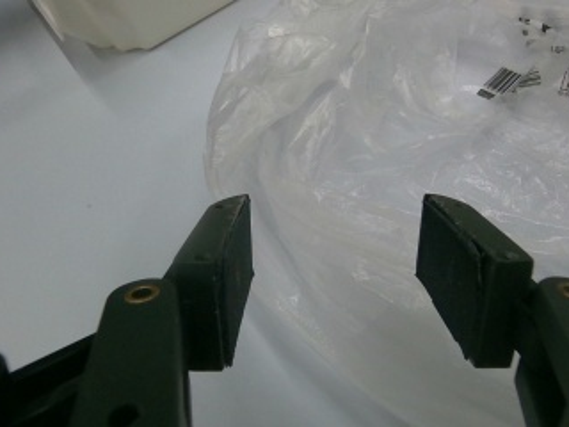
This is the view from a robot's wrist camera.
What's the z-distance of the point at (416, 148) from the camera? Measure in cm. Answer: approximately 19.5 cm
Tell me the distance between the camera and the point at (360, 198). Measure in cm. Answer: approximately 18.9 cm
what is the distance from camera to the point at (144, 264) minus the distance to the point at (386, 330)
Measure in cm. Answer: approximately 4.6 cm
